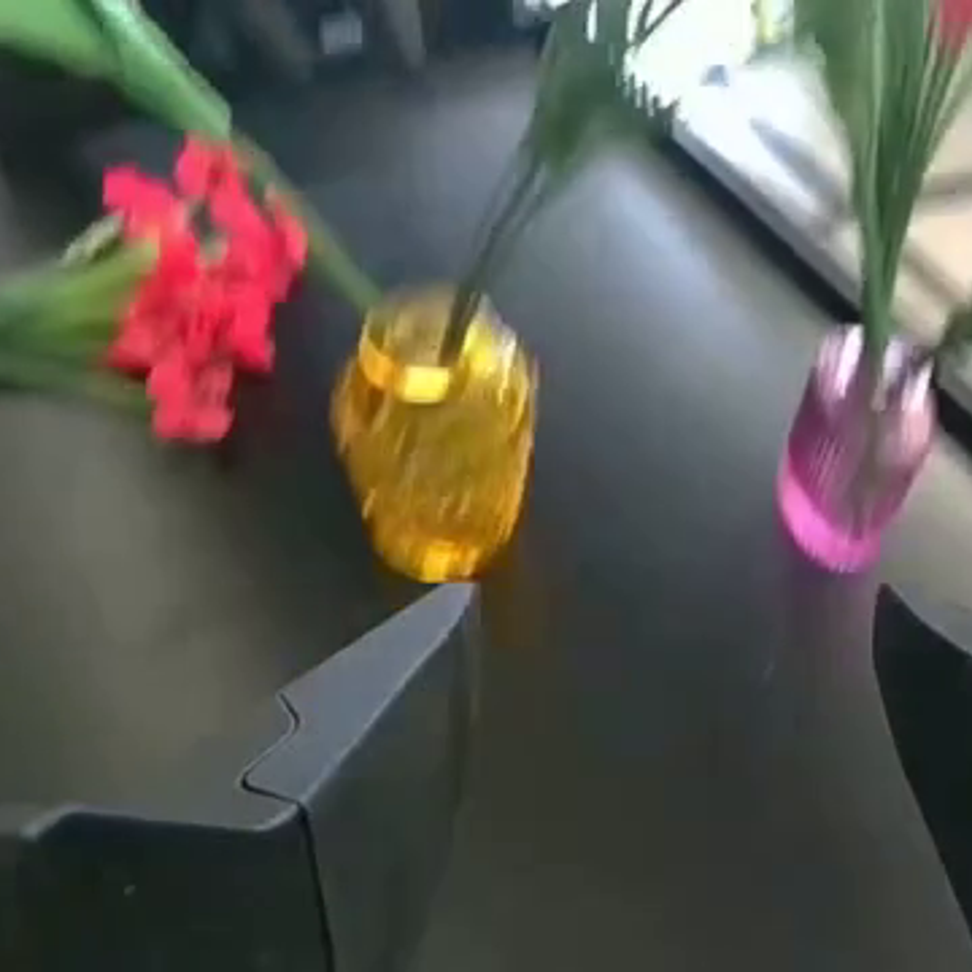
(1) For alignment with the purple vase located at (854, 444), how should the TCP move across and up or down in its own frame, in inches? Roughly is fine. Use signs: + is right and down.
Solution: 3, 2
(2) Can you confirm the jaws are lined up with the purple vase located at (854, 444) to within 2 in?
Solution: No
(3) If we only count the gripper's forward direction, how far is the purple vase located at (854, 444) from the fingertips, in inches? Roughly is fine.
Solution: 9
